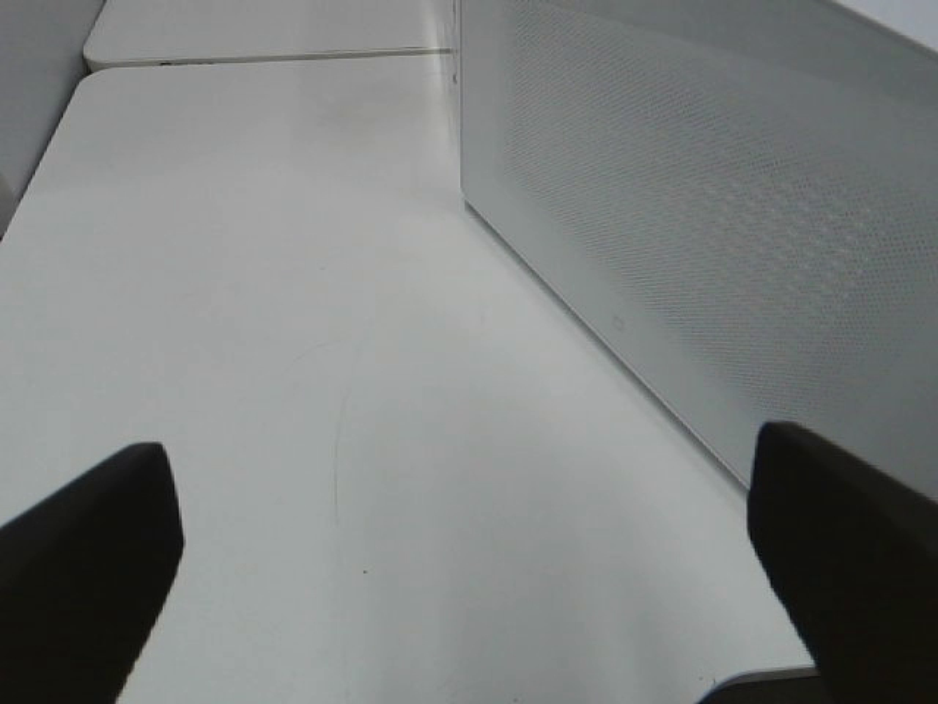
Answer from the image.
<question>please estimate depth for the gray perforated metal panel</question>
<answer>Around 306 mm</answer>
